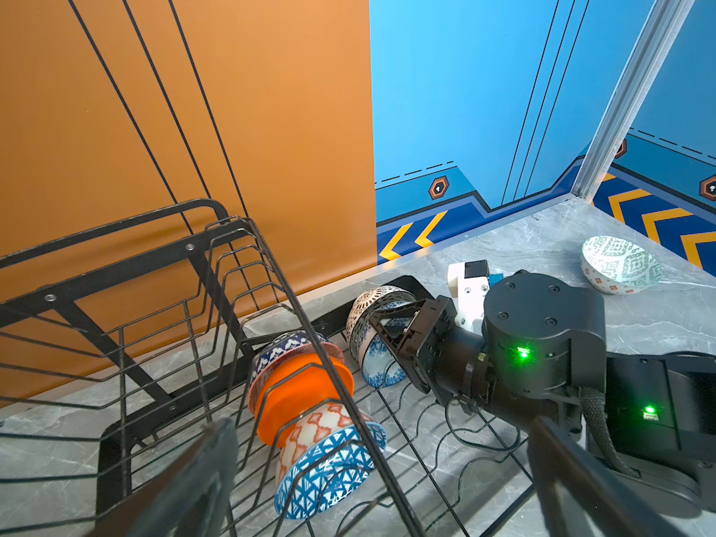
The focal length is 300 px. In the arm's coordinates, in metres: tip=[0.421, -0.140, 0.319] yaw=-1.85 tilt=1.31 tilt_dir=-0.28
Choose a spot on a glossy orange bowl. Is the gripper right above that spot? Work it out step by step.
Glossy orange bowl: pixel (292, 398)
Where the gripper would land: (382, 491)
Error right in the image: about -0.093 m
Error up in the image: about 0.110 m
Image right, in the arm's axes = (cos(yaw), sin(yaw)) = (cos(-1.85), sin(-1.85)) = (-0.276, -0.961)
Image up, in the arm's axes = (-sin(yaw), cos(yaw)) = (0.961, -0.276)
Move = error right * image right + error up * image up = -0.093 * (-0.276, -0.961) + 0.110 * (0.961, -0.276) = (0.131, 0.059) m
Goal = tip + move = (0.421, -0.140) + (0.131, 0.059) = (0.552, -0.081) m
Length of the move = sqrt(0.131^2 + 0.059^2) = 0.144 m
Lined up (within 0.02 m)? 0.144 >= 0.02, so no
